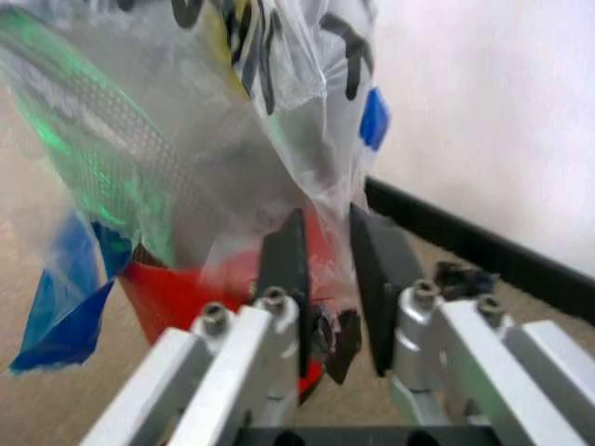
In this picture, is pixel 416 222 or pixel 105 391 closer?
pixel 105 391

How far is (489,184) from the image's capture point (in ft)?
1.362

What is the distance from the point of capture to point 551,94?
0.334 meters

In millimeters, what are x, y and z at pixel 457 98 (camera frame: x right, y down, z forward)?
(224, -130, 409)

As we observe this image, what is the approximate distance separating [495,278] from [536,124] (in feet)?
0.568

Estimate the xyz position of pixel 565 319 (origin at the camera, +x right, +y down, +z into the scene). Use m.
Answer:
(0.351, 0.091, 0.385)

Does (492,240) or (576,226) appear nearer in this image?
(576,226)

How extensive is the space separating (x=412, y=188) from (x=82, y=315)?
47.2 cm

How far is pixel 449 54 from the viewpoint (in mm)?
399

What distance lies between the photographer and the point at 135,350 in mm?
413

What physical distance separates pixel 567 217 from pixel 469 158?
12.3 centimetres

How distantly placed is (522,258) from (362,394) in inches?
10.38

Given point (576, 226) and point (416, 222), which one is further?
point (416, 222)

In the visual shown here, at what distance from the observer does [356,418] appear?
34.4cm

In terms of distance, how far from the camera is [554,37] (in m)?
0.318

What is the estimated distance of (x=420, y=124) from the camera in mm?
462

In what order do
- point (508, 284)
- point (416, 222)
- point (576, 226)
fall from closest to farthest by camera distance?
point (576, 226) < point (508, 284) < point (416, 222)

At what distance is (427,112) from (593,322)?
0.288 m

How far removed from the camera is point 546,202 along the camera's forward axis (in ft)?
1.222

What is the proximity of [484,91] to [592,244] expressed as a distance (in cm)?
18.3

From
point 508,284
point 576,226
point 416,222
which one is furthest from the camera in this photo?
point 416,222

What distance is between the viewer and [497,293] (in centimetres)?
42.8

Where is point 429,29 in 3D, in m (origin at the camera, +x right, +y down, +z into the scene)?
(0.185, -0.199, 0.407)
